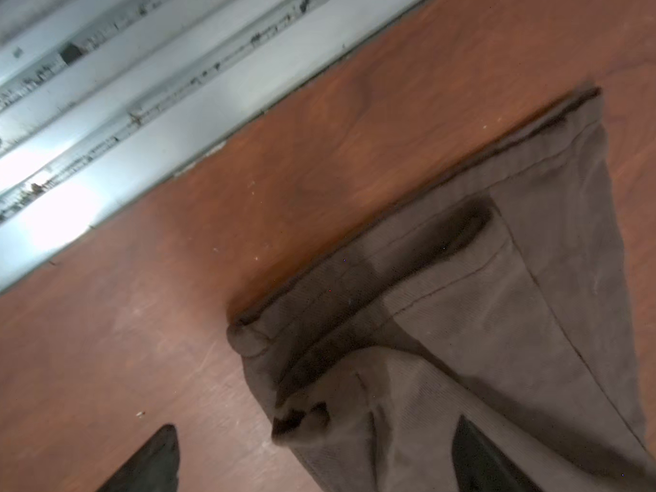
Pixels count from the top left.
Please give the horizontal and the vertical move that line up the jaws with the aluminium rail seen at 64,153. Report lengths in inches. left: 3.9 inches, up: 2.5 inches
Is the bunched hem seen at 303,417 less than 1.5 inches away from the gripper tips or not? no
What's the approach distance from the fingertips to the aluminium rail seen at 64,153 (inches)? 2.8 inches
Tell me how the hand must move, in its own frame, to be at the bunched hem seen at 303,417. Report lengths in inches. left: 0.2 inches, down: 1.8 inches, forward: 1.6 inches
